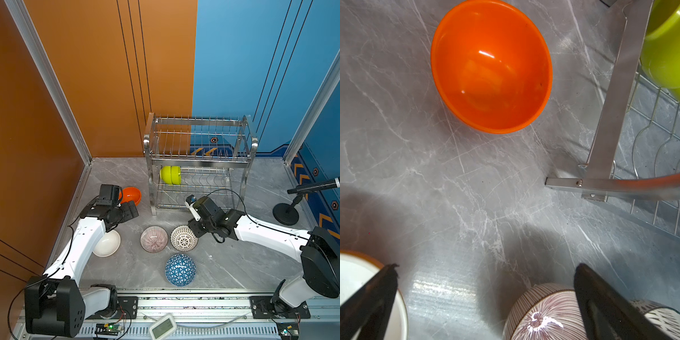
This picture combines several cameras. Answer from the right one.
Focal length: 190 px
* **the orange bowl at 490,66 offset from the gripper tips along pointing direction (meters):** 0.158
